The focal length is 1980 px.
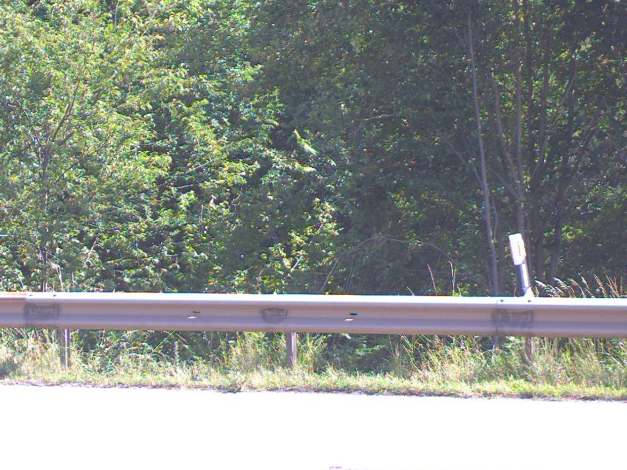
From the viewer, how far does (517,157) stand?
2261 centimetres

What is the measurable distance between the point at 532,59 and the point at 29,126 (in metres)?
6.81

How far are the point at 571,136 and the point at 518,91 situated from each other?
102 centimetres

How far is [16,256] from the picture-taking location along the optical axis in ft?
91.1

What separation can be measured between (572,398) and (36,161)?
13.2 meters

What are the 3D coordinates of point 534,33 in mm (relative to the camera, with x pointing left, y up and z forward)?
(-2313, 2098, 20869)

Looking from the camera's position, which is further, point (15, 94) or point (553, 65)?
point (15, 94)

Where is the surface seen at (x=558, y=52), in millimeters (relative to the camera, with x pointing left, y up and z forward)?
(-2619, 1934, 21263)

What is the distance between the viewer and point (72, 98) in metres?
25.0

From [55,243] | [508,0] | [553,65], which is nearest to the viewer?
[508,0]

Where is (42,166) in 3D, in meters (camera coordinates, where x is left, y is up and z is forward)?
(3.60, 0.91, 26.25)

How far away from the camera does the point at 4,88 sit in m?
24.5

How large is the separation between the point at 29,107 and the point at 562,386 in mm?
10904

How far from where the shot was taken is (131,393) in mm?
15545

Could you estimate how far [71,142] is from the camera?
2486cm

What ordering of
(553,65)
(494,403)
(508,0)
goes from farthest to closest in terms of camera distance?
(553,65) > (508,0) > (494,403)

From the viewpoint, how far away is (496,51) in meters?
20.4

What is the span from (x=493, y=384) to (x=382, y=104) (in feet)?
22.9

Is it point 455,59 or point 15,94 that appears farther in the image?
point 15,94

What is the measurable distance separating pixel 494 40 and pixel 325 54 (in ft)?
7.65

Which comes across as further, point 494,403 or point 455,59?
point 455,59

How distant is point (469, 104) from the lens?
20631 millimetres

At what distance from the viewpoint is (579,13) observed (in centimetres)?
2216
